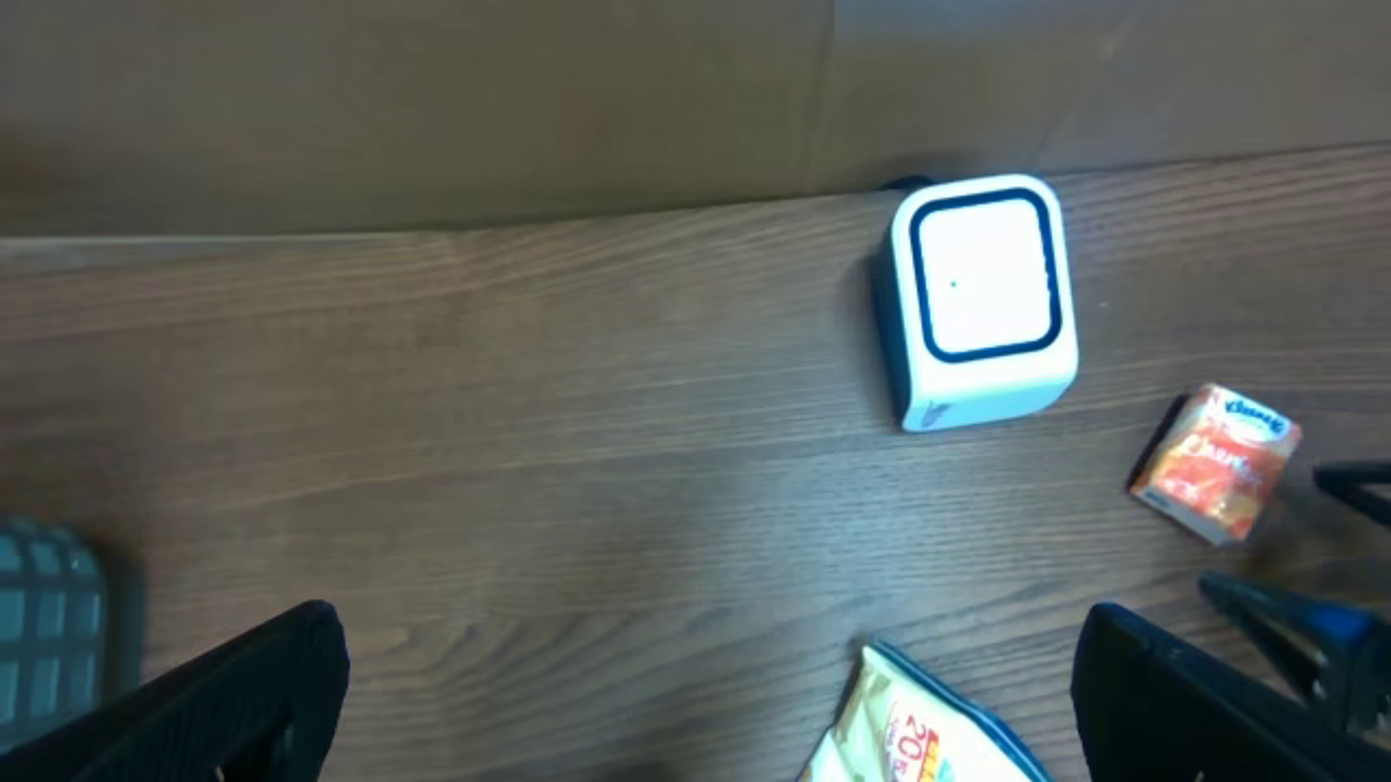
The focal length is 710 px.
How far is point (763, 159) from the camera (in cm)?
44.1
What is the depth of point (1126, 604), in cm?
39.0
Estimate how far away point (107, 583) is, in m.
0.43
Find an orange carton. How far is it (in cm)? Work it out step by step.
Pixel: (1213, 465)
Endpoints: (1183, 522), (1253, 400)
Size in the image = √((1253 - 1183)² + (522 - 400)²) = 141 px
Physical size ≈ 7.9 cm
Distance from the camera = focal length × physical size / size in the image = 710 × 7.9 / 141 = 39.8 cm
